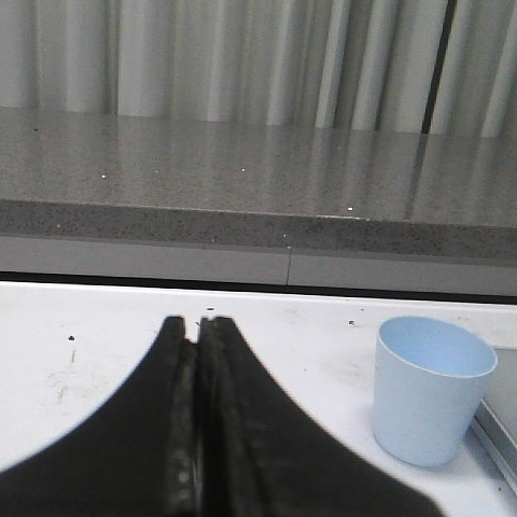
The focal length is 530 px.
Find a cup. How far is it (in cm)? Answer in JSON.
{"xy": [430, 389], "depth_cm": 33.7}
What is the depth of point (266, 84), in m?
1.015
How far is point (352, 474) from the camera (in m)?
0.064
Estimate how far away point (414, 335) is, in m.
0.401
